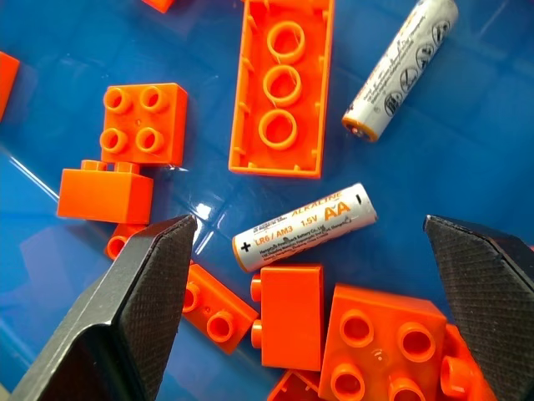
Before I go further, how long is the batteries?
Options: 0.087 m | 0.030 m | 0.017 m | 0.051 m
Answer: 0.051 m
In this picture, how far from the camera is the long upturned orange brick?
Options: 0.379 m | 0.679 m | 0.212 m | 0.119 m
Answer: 0.119 m
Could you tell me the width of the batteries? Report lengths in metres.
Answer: 0.014 m
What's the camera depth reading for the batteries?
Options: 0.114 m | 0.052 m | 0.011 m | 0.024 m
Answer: 0.114 m
